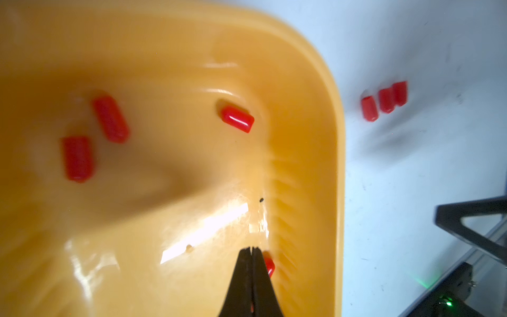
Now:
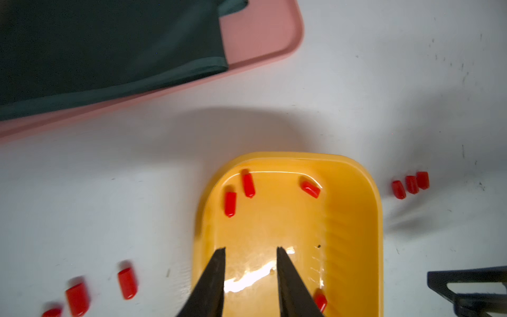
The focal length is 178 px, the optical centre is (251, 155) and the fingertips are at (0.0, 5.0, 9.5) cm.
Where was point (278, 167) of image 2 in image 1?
[170, 80]
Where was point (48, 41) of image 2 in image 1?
out of view
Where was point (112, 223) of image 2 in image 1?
out of view
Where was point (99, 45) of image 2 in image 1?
out of view
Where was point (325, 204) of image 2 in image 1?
[265, 138]
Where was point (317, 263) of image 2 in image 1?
[259, 223]
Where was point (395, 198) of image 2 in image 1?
[364, 121]
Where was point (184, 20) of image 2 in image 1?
out of view
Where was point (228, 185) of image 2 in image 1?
[66, 123]
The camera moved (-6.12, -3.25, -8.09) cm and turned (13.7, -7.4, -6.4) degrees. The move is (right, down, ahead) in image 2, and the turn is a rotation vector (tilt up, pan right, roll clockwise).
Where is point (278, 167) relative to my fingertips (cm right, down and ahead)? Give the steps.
Match in image 1: (170, 80)
Lens distortion: small
Without the rotation = (170, 80) rotated by (-13.7, 7.4, 6.4) degrees = (206, 122)
Parallax in x = 206 - 278 = -72 px
Pixels from centre = 206 - 251 = -45 px
Depth = (focal length * move right - pixels from centre * move ahead) / parallax = (178 * (-6.12) - (-45) * (-8.09)) / (-72) = (-1089.36 - 364.05) / (-72) = -1453.41 / (-72) = 20.2 cm
Right of the camera: about 3.1 cm
Down from the camera: about 1.2 cm
From the fingertips = (right, down, depth) - fingertips = (3.1, 1.2, 20.2) - (0.0, 5.0, 9.5) = (3.1, -3.8, 10.7) cm
Is that point where the fingertips would close? no
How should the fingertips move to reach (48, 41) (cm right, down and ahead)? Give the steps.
Match in image 1: out of view, so can't triangulate
Depth: about 15.1 cm
Right of the camera: about -17.3 cm
Down from the camera: about -9.1 cm
From the fingertips = (right, down, depth) - fingertips = (-17.3, -9.1, 15.1) - (0.0, 5.0, 9.5) = (-17.3, -14.1, 5.6) cm
Is that point where the fingertips would close? no
